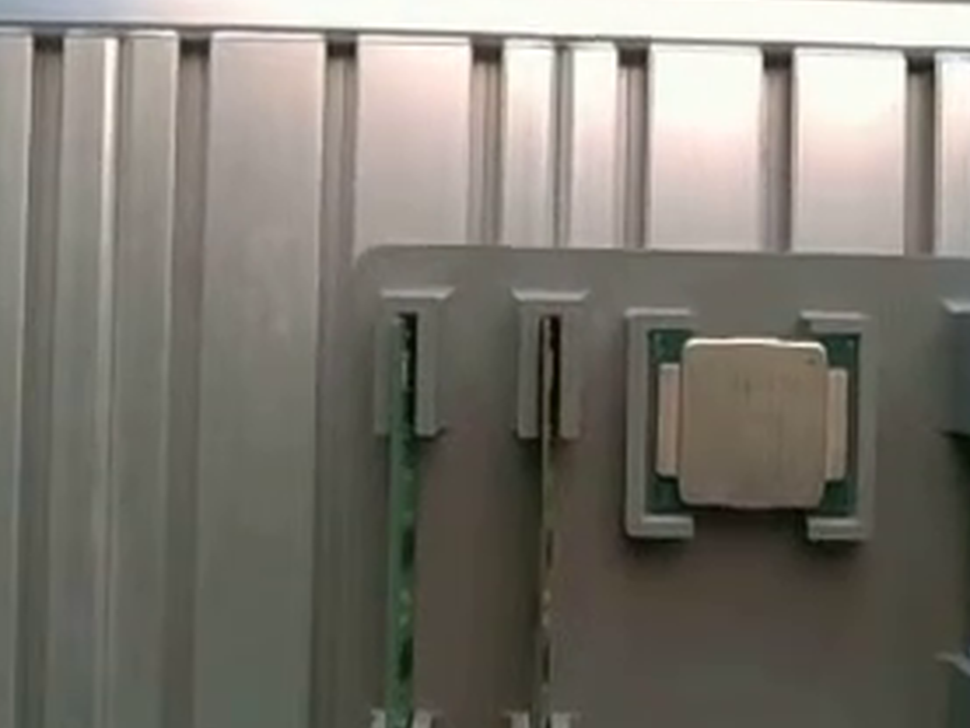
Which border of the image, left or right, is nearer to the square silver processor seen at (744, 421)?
right
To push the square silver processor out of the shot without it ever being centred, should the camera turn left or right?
left
